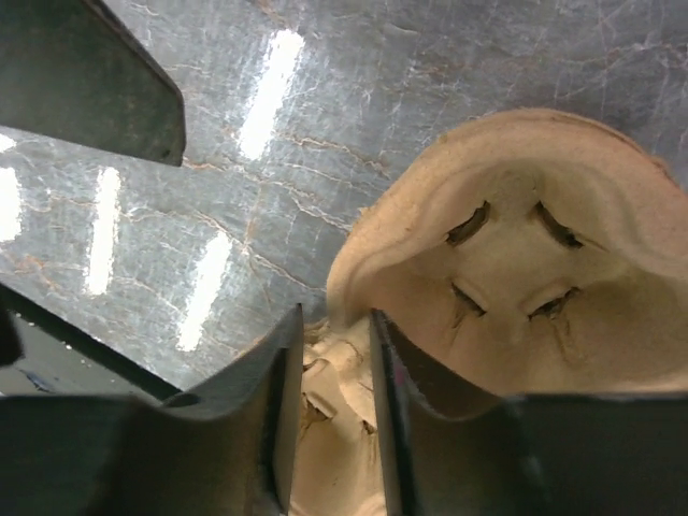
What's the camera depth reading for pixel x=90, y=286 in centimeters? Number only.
26.4
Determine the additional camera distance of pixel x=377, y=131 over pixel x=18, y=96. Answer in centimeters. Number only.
9.5
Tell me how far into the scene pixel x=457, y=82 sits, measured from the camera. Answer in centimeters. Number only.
14.8
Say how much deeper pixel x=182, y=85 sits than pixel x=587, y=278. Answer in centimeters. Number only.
2.9
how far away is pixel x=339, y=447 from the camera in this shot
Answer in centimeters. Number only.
22.1
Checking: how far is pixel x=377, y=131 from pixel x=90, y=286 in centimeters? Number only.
21.1
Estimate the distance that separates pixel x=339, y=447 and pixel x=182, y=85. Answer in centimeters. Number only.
19.1
